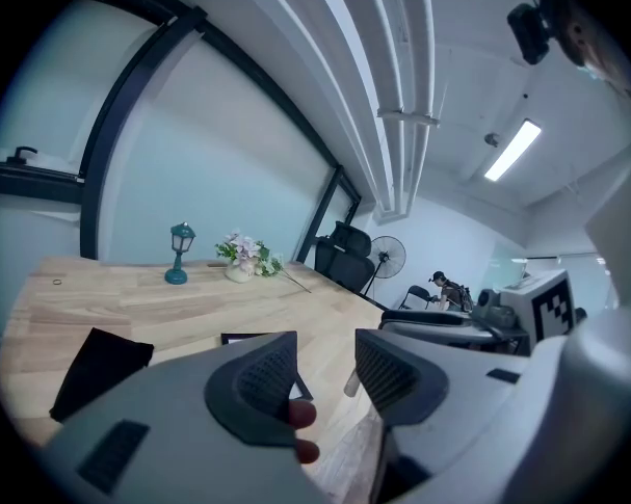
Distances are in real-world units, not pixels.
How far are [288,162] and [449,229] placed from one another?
309.8cm

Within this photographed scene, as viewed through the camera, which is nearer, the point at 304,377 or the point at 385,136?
the point at 304,377

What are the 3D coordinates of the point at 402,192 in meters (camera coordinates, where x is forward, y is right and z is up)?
(2.066, 1.307, 0.902)

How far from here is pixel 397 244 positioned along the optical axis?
244.3 centimetres

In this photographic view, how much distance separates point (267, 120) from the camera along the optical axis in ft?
2.71

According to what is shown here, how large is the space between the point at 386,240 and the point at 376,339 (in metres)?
2.87

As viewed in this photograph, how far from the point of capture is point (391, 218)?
9.782 ft

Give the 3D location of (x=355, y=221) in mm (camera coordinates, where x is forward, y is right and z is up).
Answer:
(2362, 615, 474)

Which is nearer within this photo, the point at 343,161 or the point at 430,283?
the point at 343,161

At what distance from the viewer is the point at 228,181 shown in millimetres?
844

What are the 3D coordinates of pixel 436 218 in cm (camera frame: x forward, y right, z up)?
(255.9, 237.5, 66.8)

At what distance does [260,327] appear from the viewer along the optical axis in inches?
16.09

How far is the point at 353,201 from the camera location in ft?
7.45

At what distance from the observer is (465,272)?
218.8 centimetres

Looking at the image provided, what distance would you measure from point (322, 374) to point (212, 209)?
3.250 ft

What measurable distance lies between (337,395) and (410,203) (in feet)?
8.69

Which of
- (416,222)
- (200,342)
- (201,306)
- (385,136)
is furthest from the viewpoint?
(416,222)

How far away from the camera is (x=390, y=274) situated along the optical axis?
2.59m

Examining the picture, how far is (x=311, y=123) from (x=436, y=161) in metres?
3.02

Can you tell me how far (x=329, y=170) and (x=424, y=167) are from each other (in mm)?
2704

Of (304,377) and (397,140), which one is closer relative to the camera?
(304,377)

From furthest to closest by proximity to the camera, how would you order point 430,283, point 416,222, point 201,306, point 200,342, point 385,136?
point 416,222
point 430,283
point 385,136
point 201,306
point 200,342

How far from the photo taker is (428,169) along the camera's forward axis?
2682mm
